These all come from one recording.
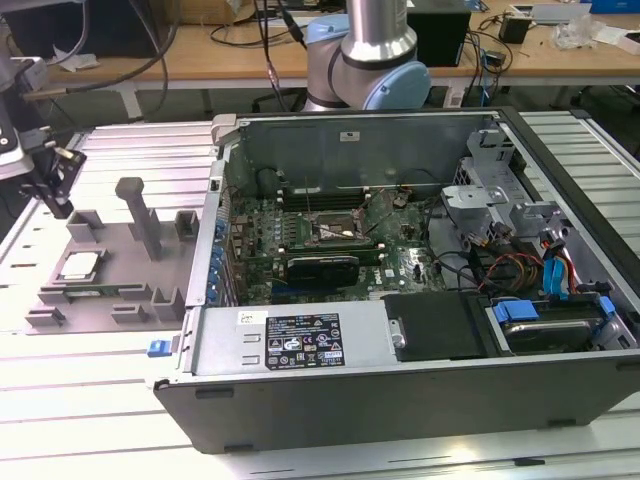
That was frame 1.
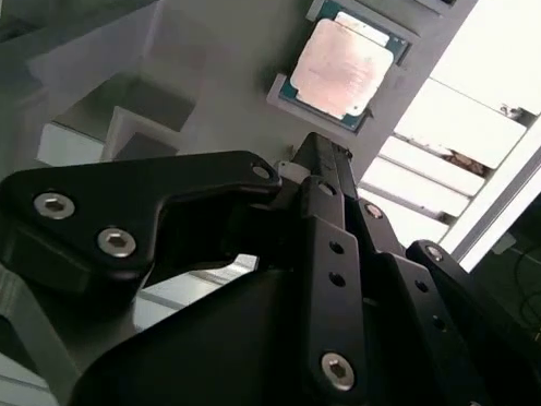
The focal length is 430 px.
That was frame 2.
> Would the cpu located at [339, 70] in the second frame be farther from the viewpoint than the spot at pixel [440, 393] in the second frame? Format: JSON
{"value": true}
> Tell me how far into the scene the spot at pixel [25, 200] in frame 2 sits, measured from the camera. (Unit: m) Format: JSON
{"value_m": 0.073}
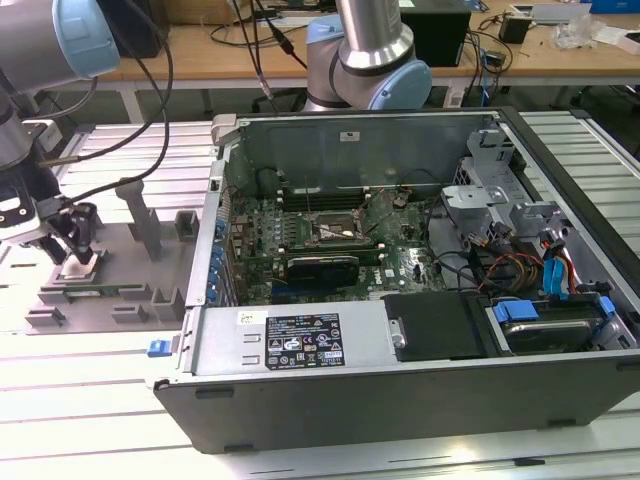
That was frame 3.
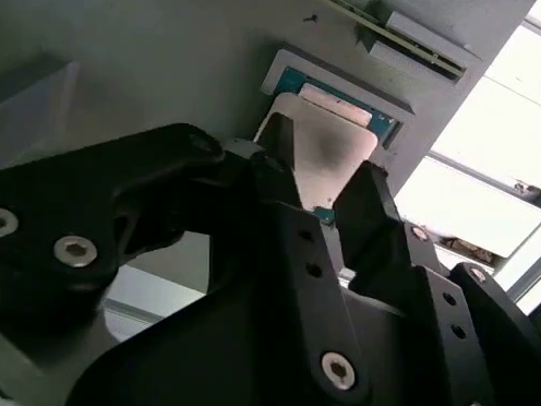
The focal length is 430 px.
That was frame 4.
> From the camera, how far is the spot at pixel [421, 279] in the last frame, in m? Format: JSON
{"value_m": 0.099}
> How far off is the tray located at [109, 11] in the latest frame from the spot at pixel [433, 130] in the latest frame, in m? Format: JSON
{"value_m": 0.132}
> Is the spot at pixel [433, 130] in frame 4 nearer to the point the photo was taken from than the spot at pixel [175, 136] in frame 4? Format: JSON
{"value": false}
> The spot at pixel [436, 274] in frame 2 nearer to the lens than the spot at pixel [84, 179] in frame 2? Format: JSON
{"value": false}
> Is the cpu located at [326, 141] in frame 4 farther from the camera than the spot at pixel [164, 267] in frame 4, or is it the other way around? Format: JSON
{"value": "spot at pixel [164, 267] in frame 4"}
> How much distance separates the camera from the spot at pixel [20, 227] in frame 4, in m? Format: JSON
{"value_m": 0.068}
